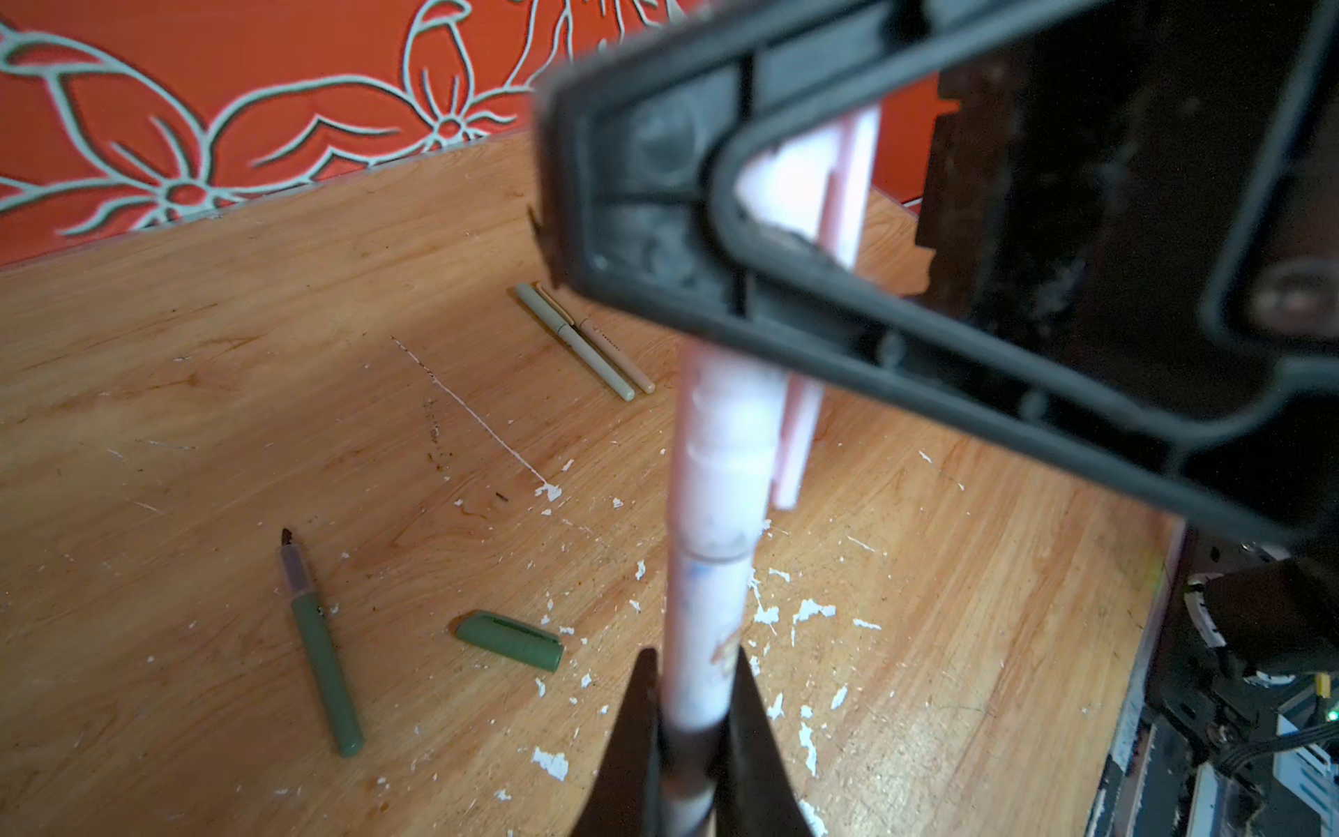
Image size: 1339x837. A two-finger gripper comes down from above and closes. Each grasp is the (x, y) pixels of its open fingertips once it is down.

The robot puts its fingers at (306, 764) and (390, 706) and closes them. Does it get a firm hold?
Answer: No

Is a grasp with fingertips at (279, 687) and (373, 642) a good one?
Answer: Yes

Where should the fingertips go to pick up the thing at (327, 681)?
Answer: [[282, 651], [353, 611]]

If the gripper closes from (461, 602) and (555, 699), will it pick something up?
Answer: No

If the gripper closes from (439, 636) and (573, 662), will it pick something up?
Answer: Yes

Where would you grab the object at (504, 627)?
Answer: [[444, 612], [577, 672]]

